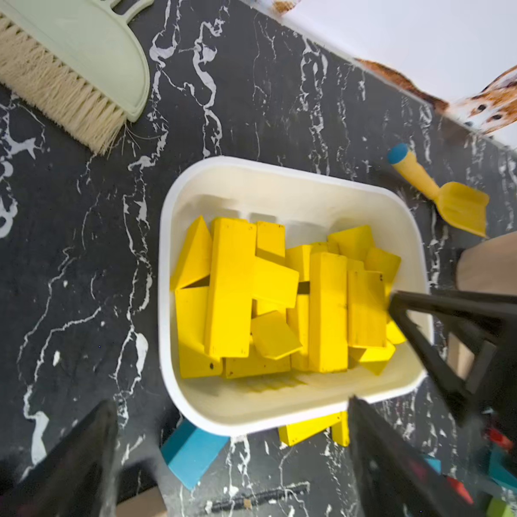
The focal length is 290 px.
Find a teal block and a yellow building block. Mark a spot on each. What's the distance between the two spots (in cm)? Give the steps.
Teal block: pixel (190, 449), depth: about 19.4 cm
Yellow building block: pixel (233, 243), depth: about 20.9 cm
Difference in the image plane: about 13.3 cm
Depth difference = 20.9 - 19.4 = 1.5 cm
Total distance = sqrt(difference in the image plane^2 + depth difference^2) = sqrt(13.3^2 + 1.5^2) = 13.4 cm
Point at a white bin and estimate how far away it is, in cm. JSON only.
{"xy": [225, 187], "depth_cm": 22.0}
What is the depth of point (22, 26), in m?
0.205
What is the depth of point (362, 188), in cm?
24.9
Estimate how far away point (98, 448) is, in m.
0.073
